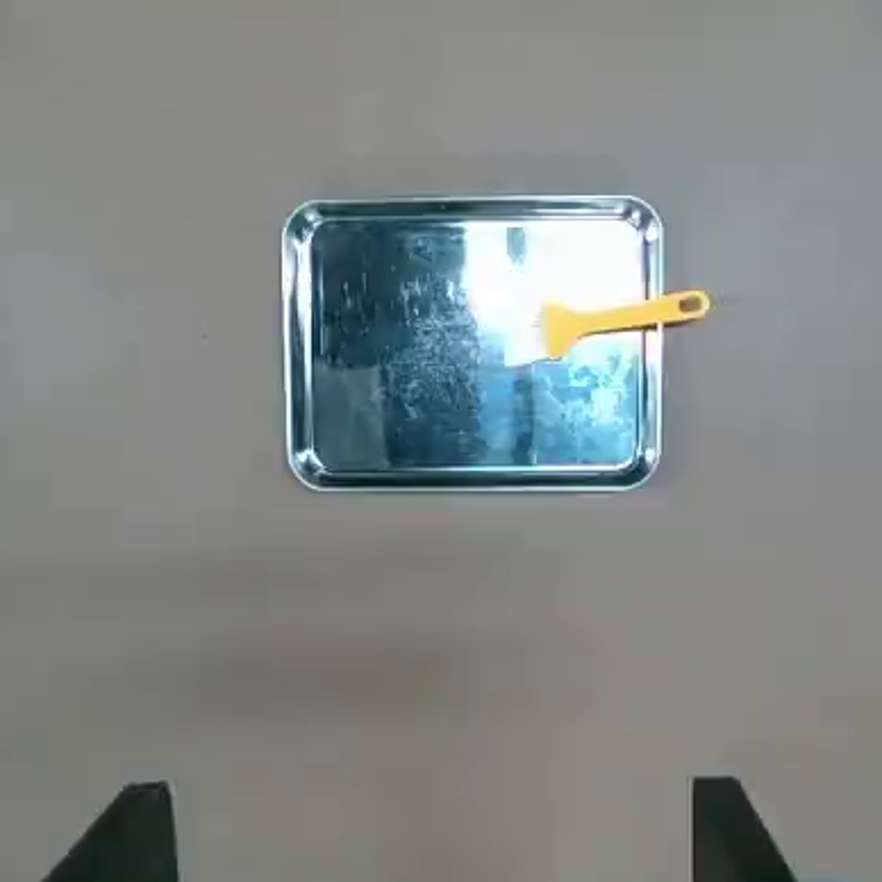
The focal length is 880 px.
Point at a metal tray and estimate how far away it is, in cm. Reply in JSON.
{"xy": [319, 458], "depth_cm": 64.8}
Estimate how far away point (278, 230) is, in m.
0.63
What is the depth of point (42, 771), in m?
0.68
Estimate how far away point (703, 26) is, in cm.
61.0
